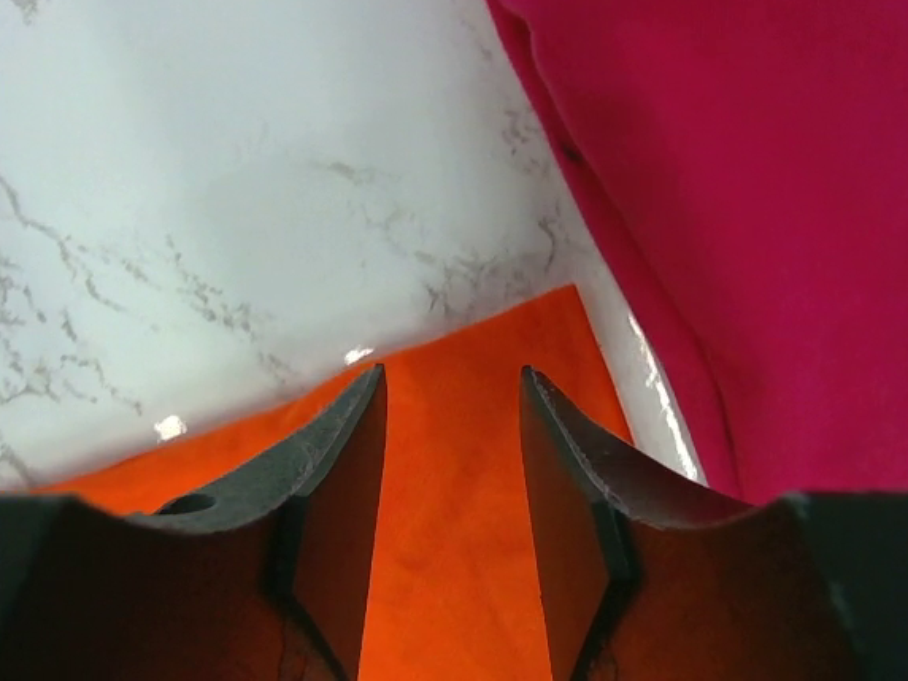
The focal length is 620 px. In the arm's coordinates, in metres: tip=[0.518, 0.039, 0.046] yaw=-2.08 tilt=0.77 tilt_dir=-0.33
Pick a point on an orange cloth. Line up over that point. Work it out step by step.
Orange cloth: at (453, 613)
Spot straight below the gripper: (466, 366)
Gap right in the image ≈ -0.005 m
Gap up in the image ≈ -0.077 m
Image right, in the arm's axes = (cos(yaw), sin(yaw)) = (cos(-2.08), sin(-2.08)) = (-0.487, -0.873)
Image up, in the arm's axes = (-sin(yaw), cos(yaw)) = (0.873, -0.487)
Move = gap right * image right + gap up * image up = -0.005 * (-0.487, -0.873) + (-0.077) * (0.873, -0.487) = (-0.065, 0.042) m
Goal = tip + move = (0.518, 0.039) + (-0.065, 0.042) = (0.453, 0.081) m
Distance to move = sqrt((-0.065)^2 + 0.042^2) = 0.077 m
Lined up before moving (within 0.02 m)? 0.077 >= 0.02, so no
